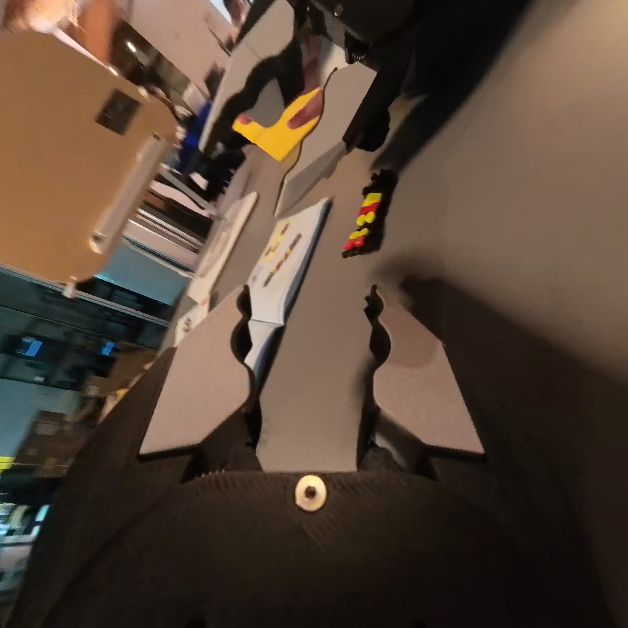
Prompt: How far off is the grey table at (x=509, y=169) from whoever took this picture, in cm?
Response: About 13.6 centimetres from the camera.

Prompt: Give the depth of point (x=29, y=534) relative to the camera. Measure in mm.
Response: 3040 millimetres or so.

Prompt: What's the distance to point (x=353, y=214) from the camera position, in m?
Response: Estimated at 0.225 metres.

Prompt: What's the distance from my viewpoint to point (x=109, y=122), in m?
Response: Around 0.414 metres.

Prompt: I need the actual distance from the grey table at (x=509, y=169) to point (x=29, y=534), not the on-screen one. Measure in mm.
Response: Around 5175 millimetres, point to point.

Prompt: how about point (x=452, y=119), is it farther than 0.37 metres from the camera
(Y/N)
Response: N.

